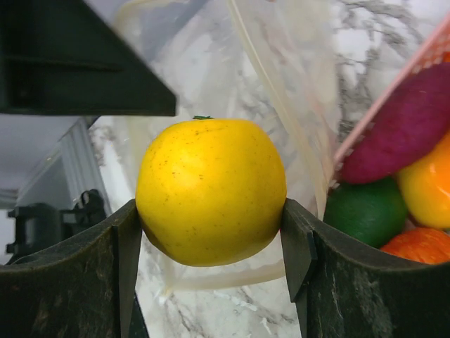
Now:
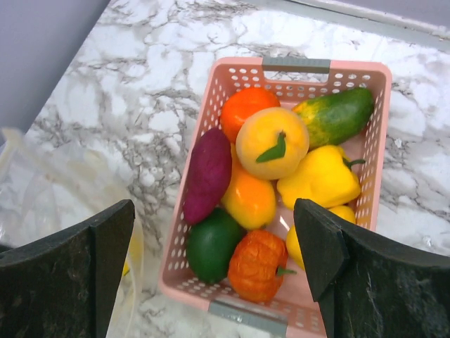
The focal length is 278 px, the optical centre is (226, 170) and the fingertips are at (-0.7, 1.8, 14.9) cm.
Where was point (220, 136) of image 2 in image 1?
out of view
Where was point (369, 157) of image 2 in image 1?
out of view
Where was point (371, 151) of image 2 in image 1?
out of view
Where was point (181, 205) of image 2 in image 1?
[345, 152]
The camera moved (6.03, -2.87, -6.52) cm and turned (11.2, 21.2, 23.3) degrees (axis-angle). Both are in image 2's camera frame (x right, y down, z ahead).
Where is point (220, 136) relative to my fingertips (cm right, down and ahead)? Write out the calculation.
Same point in image 1: out of view, so can't triangulate
Depth by eye: about 32.2 cm
Right of the camera = (x - centre x) * depth / focal length = (220 - 226) * 32.2 / 278 = -0.7 cm
Down from the camera = (y - centre y) * depth / focal length = (136 - 170) * 32.2 / 278 = -3.9 cm
Offset = (right, down, depth) - fingertips = (-0.7, -3.9, 32.2) - (-0.7, 1.8, 14.9) = (0.0, -5.7, 17.3) cm
Between the fingers? no
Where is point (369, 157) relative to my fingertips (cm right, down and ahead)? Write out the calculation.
Same point in image 1: out of view, so can't triangulate
Depth by eye: about 30.9 cm
Right of the camera: about 16.1 cm
Down from the camera: about -1.5 cm
Offset = (right, down, depth) - fingertips = (16.1, -1.5, 30.9) - (-0.7, 1.8, 14.9) = (16.8, -3.3, 16.0) cm
Between the fingers? no
